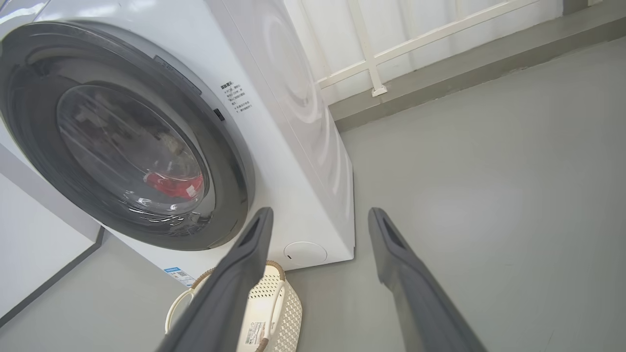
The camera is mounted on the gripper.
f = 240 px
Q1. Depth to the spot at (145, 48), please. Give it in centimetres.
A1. It's about 31.8 centimetres away.

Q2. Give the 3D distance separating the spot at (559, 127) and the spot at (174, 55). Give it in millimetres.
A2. Straight line: 943 millimetres.

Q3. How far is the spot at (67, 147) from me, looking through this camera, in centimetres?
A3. It's 46.4 centimetres away.

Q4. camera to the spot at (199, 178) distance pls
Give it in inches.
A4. The camera is 19.5 inches from the spot at (199, 178).

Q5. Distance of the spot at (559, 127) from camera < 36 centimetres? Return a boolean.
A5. False

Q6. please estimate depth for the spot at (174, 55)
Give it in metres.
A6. Roughly 0.332 metres from the viewpoint.

